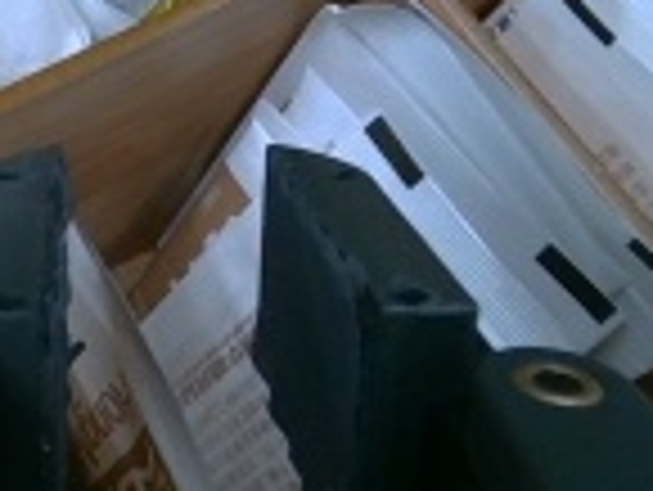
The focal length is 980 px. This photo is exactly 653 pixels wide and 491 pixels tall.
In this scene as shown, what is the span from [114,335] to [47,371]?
0.047 metres

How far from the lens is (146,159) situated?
13.7 cm

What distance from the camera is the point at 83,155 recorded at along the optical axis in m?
0.127

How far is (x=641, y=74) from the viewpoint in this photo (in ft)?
0.396

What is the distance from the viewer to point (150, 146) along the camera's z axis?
5.30 inches

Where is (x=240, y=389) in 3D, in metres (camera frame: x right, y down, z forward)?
(-0.012, 0.019, 0.133)

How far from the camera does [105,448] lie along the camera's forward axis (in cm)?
12.2

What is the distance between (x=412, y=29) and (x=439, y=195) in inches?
0.81

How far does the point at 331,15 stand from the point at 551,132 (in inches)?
1.19

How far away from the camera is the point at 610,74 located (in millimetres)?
122

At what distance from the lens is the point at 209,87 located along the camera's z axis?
0.430 ft

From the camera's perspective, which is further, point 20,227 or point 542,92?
point 542,92

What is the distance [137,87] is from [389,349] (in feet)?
0.199

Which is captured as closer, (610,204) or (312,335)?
(312,335)

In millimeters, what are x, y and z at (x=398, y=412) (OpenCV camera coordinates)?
(5, 12, 78)

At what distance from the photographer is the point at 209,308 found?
137mm
